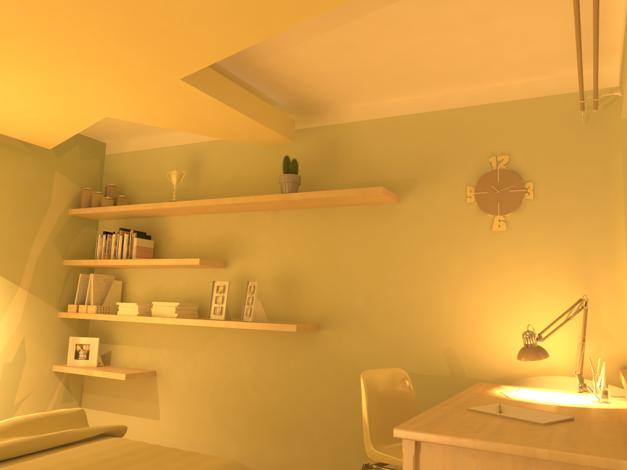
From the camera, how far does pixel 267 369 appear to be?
3600 mm

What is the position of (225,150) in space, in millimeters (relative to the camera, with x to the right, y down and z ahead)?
(-655, -628, 4020)

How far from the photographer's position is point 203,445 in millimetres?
3744

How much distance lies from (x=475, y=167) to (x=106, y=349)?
10.1ft

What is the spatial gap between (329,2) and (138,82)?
1.21 m

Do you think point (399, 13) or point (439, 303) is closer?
point (399, 13)

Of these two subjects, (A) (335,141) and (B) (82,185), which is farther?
(B) (82,185)

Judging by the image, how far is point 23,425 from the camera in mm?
2535

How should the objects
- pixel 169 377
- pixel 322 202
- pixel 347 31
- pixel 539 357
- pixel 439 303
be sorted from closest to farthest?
pixel 539 357 < pixel 347 31 < pixel 439 303 < pixel 322 202 < pixel 169 377

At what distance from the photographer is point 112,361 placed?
13.9ft

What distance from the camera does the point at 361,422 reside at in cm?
325

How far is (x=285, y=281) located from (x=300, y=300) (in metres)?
0.17

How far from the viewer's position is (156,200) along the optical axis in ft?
14.0

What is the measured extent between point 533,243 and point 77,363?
331 cm

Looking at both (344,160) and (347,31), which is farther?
(344,160)

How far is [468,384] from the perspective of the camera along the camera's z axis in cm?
301

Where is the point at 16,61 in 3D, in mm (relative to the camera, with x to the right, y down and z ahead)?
(-1377, -804, 2516)

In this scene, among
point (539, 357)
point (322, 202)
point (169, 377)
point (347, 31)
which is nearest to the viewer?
point (539, 357)

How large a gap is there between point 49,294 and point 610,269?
376 cm

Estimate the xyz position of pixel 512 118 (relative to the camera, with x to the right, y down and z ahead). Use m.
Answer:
(1.13, -0.67, 3.10)

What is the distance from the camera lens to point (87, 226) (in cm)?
442

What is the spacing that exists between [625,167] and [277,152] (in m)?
2.13

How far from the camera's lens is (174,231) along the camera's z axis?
4136 mm
